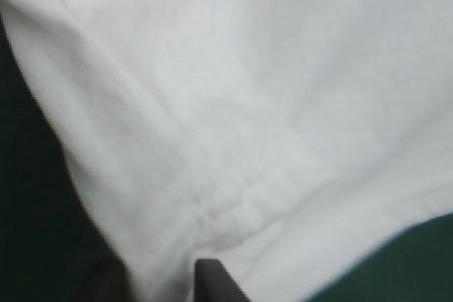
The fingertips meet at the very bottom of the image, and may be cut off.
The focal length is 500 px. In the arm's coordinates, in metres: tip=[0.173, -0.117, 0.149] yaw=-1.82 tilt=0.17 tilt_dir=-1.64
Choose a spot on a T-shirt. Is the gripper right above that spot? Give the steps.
T-shirt: pixel (263, 89)
Going straight down, the gripper lands at: (130, 192)
Offset right in the image: about 0.048 m
Offset up in the image: about 0.036 m
Image right, in the arm's axes = (cos(yaw), sin(yaw)) = (cos(-1.82), sin(-1.82)) = (-0.247, -0.969)
Image up, in the arm's axes = (-sin(yaw), cos(yaw)) = (0.969, -0.247)
Move = offset right * image right + offset up * image up = 0.048 * (-0.247, -0.969) + 0.036 * (0.969, -0.247) = (0.023, -0.055) m
New position = tip + move = (0.173, -0.117) + (0.023, -0.055) = (0.196, -0.172) m
Length of the move = sqrt(0.023^2 + (-0.055)^2) = 0.060 m
Lined up (within 0.02 m)? 0.060 >= 0.02, so no
